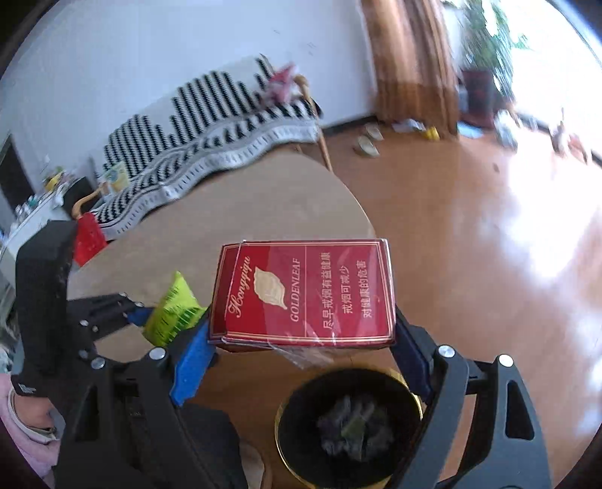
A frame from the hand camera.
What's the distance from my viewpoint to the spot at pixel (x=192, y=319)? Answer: 16.6 centimetres
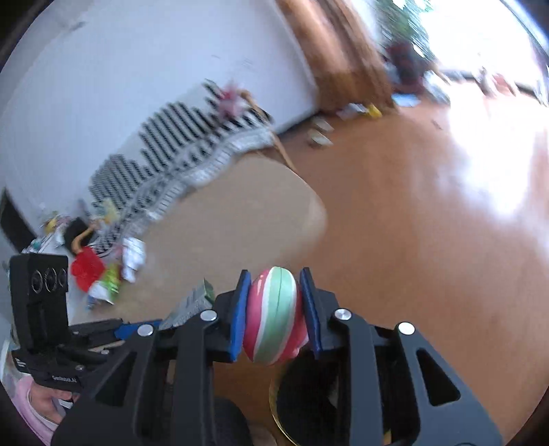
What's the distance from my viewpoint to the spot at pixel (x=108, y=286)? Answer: 42.2 centimetres
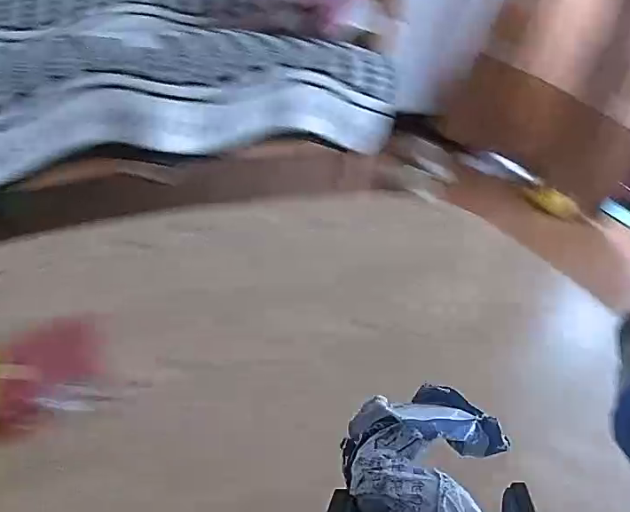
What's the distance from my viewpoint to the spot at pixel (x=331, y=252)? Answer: 50.1 centimetres
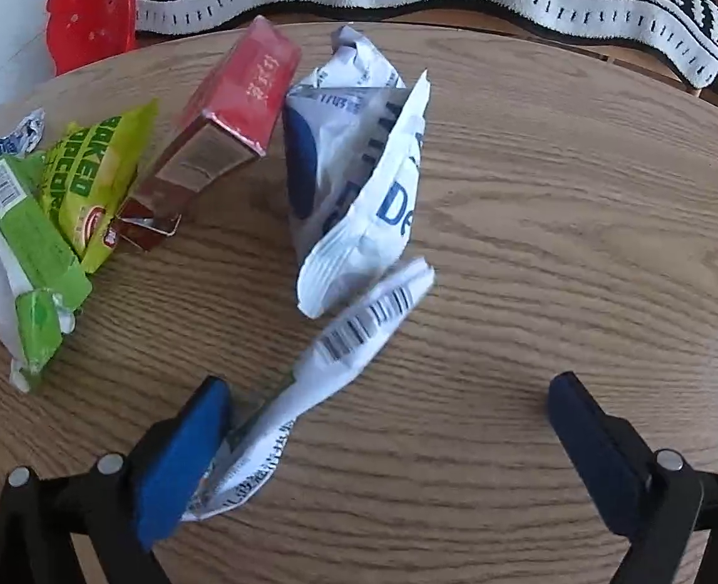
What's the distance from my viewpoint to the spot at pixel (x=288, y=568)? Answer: 9.3 centimetres
